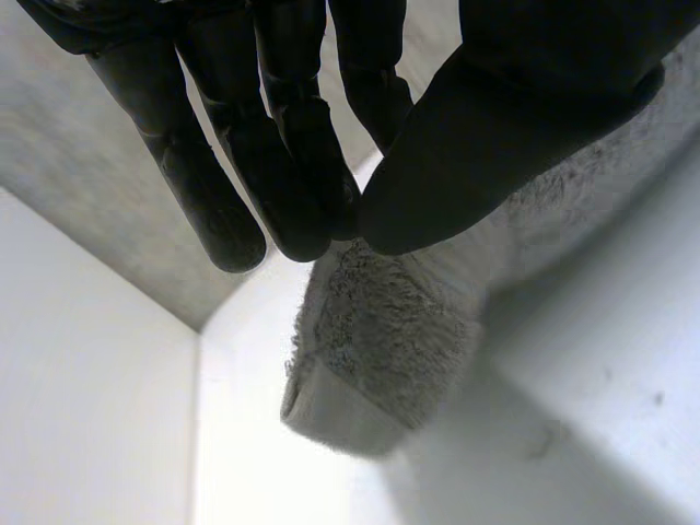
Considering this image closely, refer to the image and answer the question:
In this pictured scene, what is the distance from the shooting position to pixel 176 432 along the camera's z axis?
47.0 cm

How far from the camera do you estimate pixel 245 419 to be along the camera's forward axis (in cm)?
42.1

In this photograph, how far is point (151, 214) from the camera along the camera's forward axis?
653 millimetres

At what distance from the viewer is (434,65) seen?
2.359 feet

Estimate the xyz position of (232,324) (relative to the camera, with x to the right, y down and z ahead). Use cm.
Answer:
(-17.3, 8.5, 62.7)

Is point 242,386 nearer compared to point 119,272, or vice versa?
point 242,386

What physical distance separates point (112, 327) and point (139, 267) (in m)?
0.153

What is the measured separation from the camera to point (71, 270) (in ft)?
1.868

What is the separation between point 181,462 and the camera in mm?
438

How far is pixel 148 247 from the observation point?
0.666 metres

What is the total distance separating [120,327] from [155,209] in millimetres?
193

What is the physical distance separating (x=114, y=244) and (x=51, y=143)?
0.520 ft

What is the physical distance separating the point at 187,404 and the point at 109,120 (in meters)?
0.406

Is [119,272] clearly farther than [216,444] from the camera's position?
Yes

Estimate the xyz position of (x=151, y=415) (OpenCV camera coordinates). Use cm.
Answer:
(-21.7, 16.2, 46.5)

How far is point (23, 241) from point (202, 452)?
1.174ft

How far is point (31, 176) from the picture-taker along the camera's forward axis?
0.591 m

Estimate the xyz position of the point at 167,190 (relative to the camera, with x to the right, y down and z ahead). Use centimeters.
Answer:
(-27.9, -11.5, 65.1)

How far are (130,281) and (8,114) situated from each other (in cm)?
27.2

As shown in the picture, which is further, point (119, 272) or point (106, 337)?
point (119, 272)

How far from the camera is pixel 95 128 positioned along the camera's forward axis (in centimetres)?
59.8
